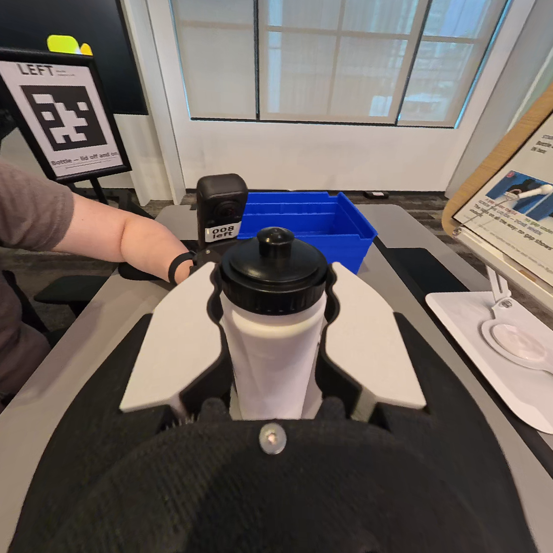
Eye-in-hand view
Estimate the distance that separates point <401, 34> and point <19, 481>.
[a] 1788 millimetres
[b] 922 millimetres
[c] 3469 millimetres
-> c
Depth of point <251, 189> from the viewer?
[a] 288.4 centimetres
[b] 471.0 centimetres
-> a
